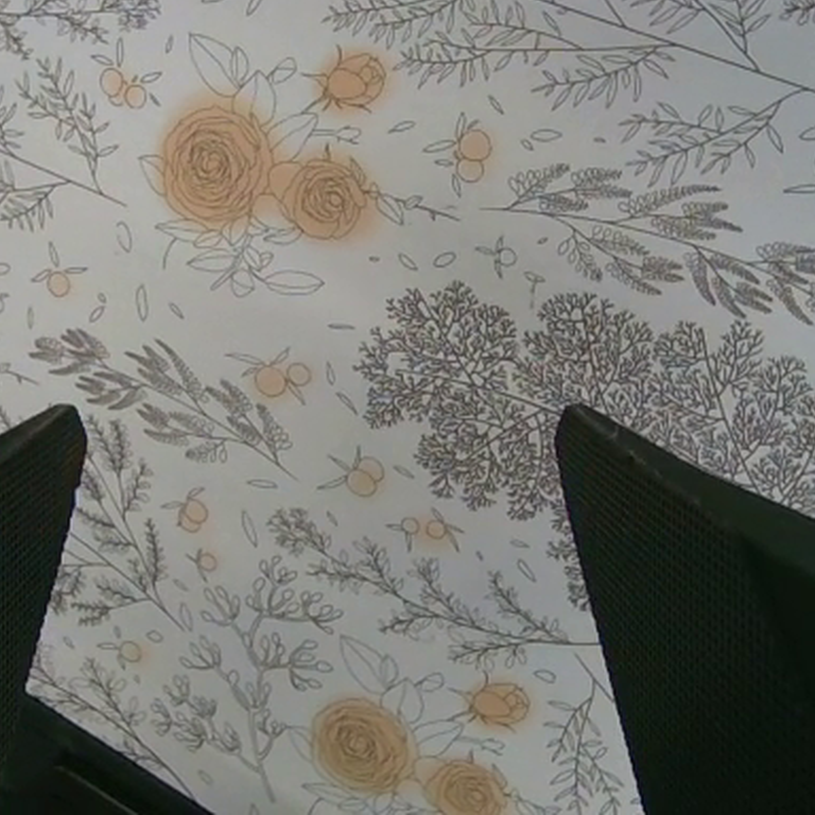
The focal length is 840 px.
What's the remaining forward stroke to the floral cloth at pixel (344, 115), in cm? -> 14.5 cm.
State the lateral offset of the floral cloth at pixel (344, 115) with respect to the gripper tips. Measure in cm. -> Right: 0.7 cm.
